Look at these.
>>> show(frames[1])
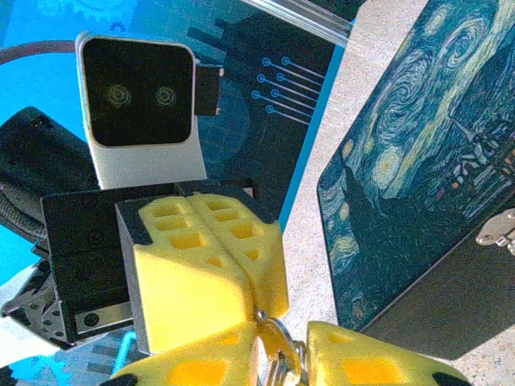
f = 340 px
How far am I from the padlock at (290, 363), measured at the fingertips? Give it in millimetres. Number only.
9

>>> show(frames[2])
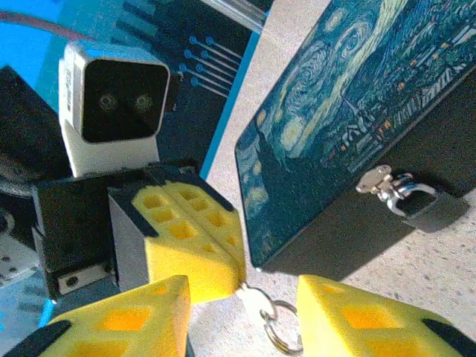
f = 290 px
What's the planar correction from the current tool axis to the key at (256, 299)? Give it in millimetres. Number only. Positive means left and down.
[-5, +19]

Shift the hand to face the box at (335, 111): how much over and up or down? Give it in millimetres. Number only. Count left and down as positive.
[-67, -25]

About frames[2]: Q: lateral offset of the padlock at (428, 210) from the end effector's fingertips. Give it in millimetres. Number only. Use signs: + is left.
-114

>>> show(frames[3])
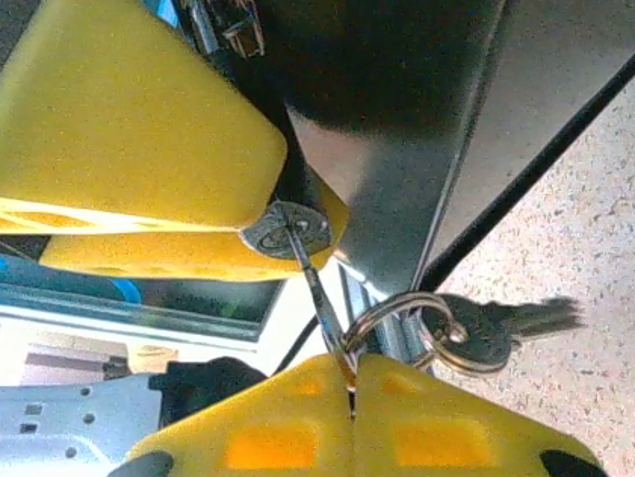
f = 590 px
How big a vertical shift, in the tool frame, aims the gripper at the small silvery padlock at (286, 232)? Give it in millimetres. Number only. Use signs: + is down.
-20

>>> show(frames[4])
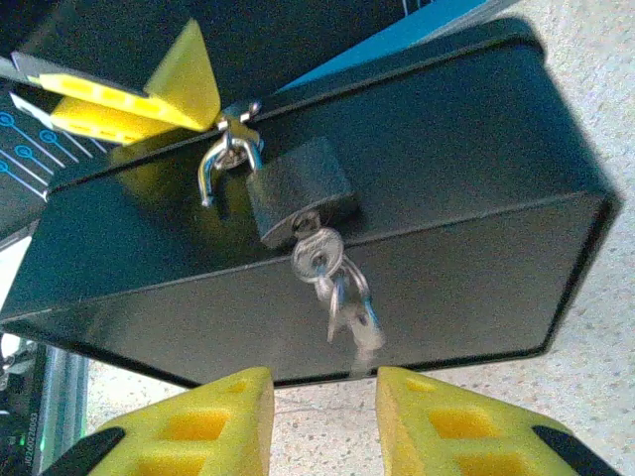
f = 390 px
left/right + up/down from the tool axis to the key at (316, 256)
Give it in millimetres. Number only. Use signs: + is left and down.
[+2, -17]

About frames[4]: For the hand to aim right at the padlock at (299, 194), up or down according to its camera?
up

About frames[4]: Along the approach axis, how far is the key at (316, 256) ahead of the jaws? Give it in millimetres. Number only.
33

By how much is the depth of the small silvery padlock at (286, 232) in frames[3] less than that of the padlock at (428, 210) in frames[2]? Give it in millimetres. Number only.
81

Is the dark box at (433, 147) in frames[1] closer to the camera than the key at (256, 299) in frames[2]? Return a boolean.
false

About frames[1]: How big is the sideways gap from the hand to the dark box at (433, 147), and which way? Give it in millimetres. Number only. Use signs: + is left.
-86

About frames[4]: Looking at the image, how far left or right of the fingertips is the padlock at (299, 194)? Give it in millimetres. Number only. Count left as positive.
+8

